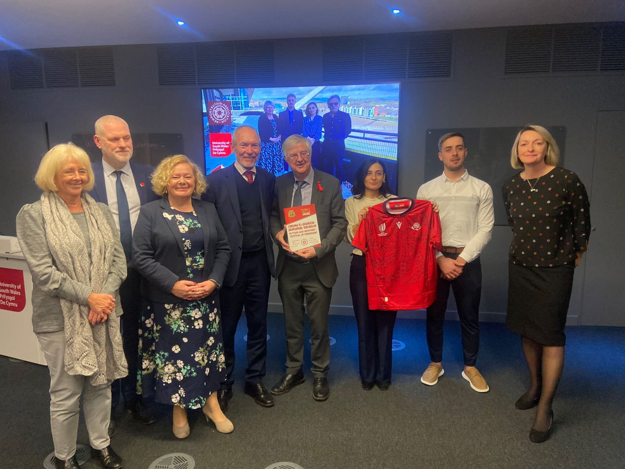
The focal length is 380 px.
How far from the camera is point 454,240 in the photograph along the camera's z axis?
258 centimetres

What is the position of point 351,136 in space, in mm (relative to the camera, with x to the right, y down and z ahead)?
(402, -1018, 3965)

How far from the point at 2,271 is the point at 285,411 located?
2580 mm

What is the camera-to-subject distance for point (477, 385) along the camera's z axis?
2.68 meters

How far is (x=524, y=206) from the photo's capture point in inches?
87.7

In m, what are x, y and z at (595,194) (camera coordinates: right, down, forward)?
(2.79, -0.39, 3.78)

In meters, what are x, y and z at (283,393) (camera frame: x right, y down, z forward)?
(-0.20, 1.10, 2.65)

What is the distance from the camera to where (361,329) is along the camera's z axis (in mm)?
2652

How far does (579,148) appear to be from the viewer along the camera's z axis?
3.73 meters

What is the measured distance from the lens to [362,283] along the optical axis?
2.61 m

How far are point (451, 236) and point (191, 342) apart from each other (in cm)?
178

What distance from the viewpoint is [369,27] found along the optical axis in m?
3.67

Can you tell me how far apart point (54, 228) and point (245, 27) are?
2.76 metres

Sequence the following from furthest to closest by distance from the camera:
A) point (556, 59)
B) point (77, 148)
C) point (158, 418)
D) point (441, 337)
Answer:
point (556, 59) → point (441, 337) → point (158, 418) → point (77, 148)

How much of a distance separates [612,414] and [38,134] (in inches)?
230

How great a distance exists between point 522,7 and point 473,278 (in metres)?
2.34

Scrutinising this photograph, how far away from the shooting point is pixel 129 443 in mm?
2170

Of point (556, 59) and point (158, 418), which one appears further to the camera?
point (556, 59)

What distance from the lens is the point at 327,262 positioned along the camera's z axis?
2572 millimetres

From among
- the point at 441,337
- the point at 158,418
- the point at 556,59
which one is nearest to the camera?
the point at 158,418

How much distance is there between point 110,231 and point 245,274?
2.75 feet

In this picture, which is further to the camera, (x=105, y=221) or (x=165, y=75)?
(x=165, y=75)

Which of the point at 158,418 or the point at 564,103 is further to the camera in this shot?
the point at 564,103
